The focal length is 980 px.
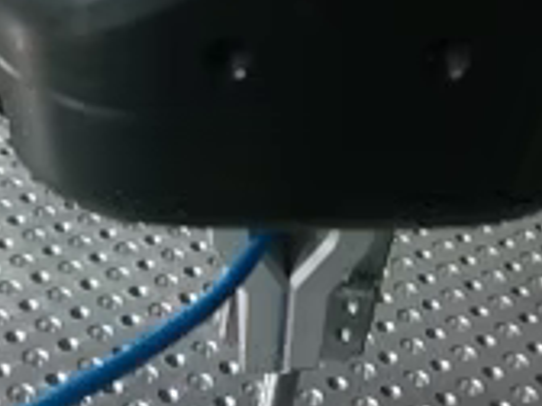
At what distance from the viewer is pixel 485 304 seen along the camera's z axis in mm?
416

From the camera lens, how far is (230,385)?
0.346m

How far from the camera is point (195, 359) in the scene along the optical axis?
1.171ft

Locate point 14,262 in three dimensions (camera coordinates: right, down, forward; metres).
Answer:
(-0.105, 0.024, 0.397)

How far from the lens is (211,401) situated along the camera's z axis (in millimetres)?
338

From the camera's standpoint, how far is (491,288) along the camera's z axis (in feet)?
1.401

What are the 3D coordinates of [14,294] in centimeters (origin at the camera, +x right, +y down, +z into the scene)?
(-10.0, 3.6, 37.5)

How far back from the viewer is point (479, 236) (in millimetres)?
465

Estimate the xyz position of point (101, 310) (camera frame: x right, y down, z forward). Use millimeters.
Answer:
(-65, 42, 373)

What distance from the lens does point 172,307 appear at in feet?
1.257

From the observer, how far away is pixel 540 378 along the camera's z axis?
380 millimetres

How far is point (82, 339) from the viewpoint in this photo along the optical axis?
14.02 inches
